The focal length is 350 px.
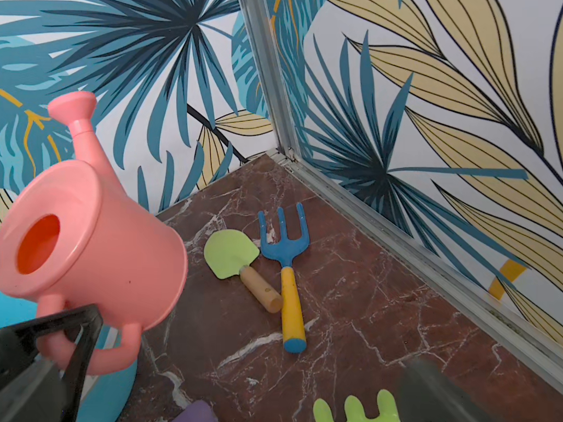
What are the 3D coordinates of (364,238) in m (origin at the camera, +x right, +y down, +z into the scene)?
(0.109, 0.033, 0.517)

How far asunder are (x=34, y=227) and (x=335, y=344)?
0.33 m

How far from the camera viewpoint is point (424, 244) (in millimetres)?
549

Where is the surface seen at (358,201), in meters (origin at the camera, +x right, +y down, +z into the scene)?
(0.128, -0.019, 0.644)

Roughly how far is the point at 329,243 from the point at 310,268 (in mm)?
47

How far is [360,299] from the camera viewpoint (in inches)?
17.94

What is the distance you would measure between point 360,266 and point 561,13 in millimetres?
310

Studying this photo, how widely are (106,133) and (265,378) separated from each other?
0.44 metres

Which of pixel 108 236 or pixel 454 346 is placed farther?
pixel 454 346

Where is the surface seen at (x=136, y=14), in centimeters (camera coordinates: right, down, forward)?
(-23.3, -29.4, 51.3)

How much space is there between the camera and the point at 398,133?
464 millimetres

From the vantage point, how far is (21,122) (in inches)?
19.46

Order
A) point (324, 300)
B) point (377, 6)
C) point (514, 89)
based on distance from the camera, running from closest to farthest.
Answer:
point (514, 89) < point (377, 6) < point (324, 300)

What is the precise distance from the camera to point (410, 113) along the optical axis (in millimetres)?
427

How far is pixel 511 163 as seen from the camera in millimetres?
356

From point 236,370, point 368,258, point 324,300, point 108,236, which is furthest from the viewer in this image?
point 368,258

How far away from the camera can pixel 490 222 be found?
0.42 meters

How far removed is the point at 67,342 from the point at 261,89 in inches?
22.60

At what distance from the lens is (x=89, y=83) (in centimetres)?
52.1

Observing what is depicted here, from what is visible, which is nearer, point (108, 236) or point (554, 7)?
point (108, 236)

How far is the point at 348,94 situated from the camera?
0.51m

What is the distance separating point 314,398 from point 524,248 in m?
0.25

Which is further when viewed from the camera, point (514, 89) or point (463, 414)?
point (514, 89)
